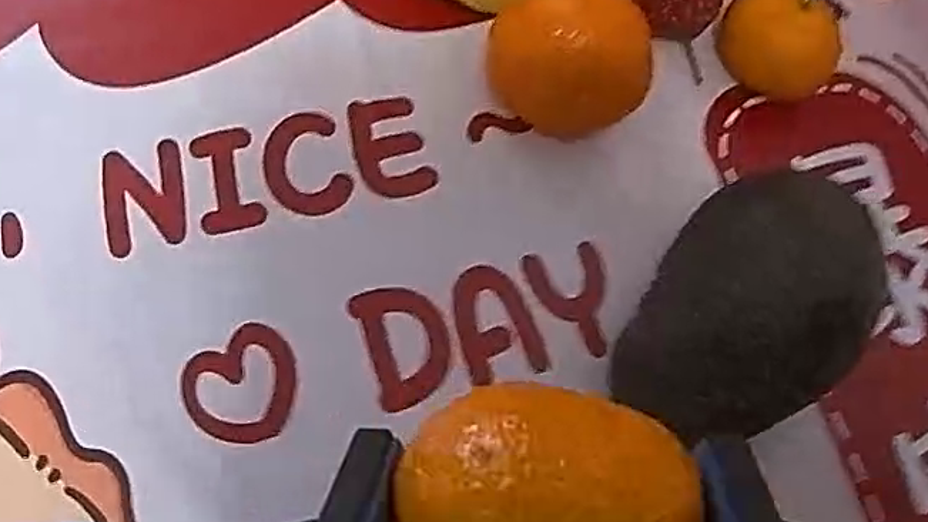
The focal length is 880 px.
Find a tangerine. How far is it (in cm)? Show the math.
Pixel: (568, 50)
Edge pixels: (495, 95), (646, 20)
Apparent size = sqrt((646 - 495)**2 + (95 - 20)**2) = 169 px
Real size ~ 4.6 cm
Depth = focal length * real size / apparent size = 880 * 4.6 / 169 = 24.0 cm
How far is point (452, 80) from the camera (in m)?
0.259
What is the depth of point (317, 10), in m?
0.259
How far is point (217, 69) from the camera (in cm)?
24.2
